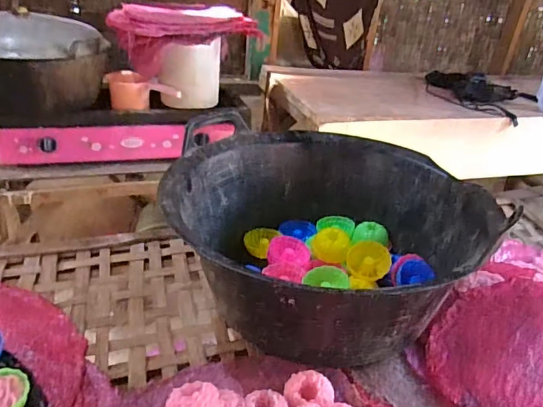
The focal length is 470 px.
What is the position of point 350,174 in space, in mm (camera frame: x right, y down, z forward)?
(134, -48, 771)

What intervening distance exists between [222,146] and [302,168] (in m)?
0.139

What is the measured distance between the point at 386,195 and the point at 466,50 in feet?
6.840

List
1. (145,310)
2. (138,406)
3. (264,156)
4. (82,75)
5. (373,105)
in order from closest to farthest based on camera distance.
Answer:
1. (138,406)
2. (145,310)
3. (264,156)
4. (82,75)
5. (373,105)

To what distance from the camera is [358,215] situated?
778mm

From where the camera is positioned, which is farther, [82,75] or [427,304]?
[82,75]

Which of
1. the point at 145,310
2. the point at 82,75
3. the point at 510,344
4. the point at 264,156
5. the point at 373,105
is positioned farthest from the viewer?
the point at 373,105

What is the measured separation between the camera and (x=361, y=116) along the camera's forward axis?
1.549 m

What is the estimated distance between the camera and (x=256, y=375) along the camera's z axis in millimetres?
528

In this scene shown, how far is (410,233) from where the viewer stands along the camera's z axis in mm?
721

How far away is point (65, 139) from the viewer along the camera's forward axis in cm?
152.5

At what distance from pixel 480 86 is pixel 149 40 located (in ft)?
4.318

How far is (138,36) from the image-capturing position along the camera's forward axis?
1456mm

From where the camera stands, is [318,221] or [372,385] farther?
[318,221]

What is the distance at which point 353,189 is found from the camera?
0.775m

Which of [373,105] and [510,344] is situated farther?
[373,105]

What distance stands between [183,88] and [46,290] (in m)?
1.119

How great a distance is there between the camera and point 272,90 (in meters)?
1.890

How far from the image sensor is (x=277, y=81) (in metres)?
1.825

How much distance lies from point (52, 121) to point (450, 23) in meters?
1.911

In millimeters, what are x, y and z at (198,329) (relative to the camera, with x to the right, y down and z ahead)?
(-89, 160, 598)

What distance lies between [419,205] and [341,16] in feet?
5.151

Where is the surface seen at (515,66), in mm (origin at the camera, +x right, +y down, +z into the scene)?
(1370, -766, 2515)
